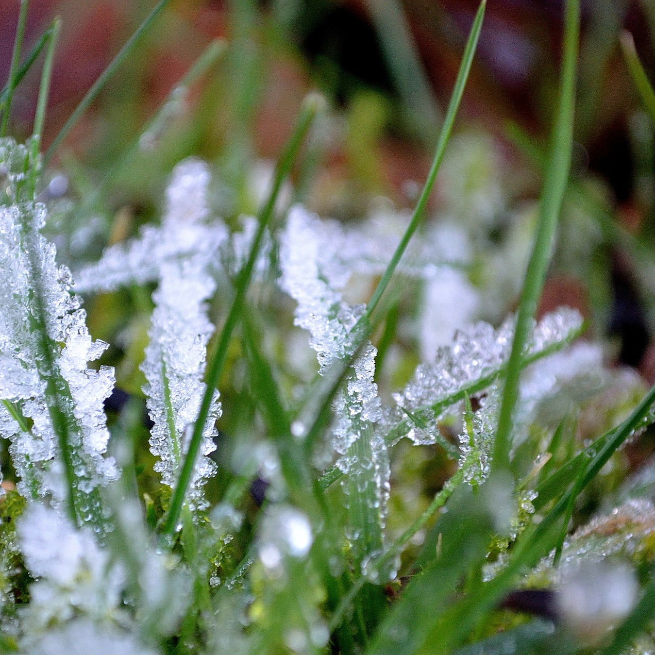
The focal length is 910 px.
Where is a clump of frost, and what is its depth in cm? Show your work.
Position in the image: (174, 317)
Endpoints: (174, 171), (195, 506)
Apparent size = sqrt((195 - 174)**2 + (506 - 171)**2) = 336 px
Real size ~ 3.1 cm
Depth = focal length * real size / apparent size = 910 * 3.1 / 336 = 8.4 cm
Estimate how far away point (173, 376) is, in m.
0.073
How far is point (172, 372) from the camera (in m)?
0.074
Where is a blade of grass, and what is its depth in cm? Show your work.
Position in the image: (238, 305)
Endpoints: (167, 534), (309, 95)
Apparent size = sqrt((309 - 167)**2 + (534 - 95)**2) = 461 px
Real size ~ 3.3 cm
Depth = focal length * real size / apparent size = 910 * 3.3 / 461 = 6.5 cm
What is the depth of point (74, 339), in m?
0.070
